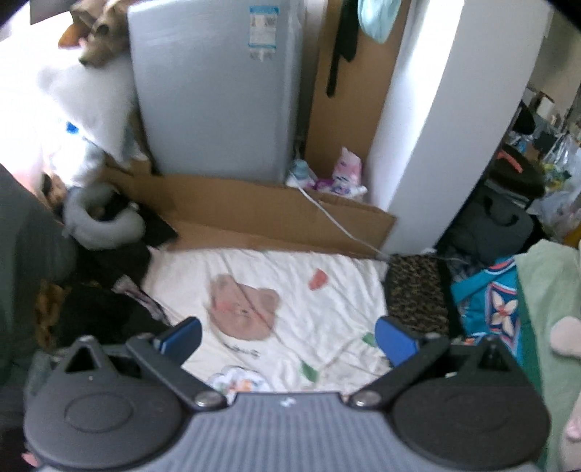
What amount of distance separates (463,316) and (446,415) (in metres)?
0.950

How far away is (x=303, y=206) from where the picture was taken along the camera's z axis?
78.6cm

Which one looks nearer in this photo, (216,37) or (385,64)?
(216,37)

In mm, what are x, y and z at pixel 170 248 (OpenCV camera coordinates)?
(-410, -26, 864)

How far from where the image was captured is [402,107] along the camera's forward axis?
64.6cm

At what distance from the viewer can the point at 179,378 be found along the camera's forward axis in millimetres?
63

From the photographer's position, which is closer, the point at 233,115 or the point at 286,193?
the point at 233,115

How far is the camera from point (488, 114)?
0.459m

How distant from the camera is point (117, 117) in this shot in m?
0.581

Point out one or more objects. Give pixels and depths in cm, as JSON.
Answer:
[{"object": "leopard-print garment", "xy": [418, 291], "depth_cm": 76.3}, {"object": "cream T-shirt", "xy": [291, 309], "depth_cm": 78.3}, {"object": "grey appliance", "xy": [218, 91], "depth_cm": 59.1}, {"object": "blue patterned cloth", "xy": [490, 301], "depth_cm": 64.0}, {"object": "grey neck pillow", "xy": [98, 225], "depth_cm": 65.4}]

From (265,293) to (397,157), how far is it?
1.823 ft

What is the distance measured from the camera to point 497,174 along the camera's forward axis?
27.25 inches

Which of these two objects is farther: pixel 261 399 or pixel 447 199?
pixel 447 199

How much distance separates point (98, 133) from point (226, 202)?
18.73 inches

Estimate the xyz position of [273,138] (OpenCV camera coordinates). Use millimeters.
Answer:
(-45, -327, 707)

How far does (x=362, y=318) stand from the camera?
778 millimetres

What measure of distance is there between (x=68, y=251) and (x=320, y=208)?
782 millimetres

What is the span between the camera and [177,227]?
0.927 meters
